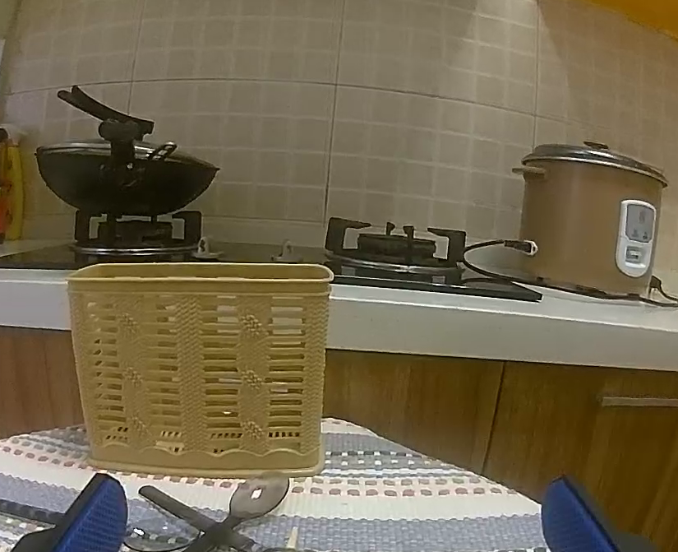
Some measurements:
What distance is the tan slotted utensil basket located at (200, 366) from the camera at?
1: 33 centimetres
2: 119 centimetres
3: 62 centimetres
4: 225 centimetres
1
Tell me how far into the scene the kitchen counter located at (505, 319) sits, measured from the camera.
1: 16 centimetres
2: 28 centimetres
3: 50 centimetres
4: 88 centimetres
3
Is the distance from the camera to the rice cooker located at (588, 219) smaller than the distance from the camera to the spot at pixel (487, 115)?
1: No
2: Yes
2
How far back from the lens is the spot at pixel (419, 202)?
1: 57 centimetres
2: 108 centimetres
2
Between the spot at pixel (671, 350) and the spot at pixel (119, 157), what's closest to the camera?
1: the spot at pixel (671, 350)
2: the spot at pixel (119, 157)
1
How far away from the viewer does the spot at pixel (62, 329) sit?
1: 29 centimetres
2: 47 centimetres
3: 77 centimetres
2
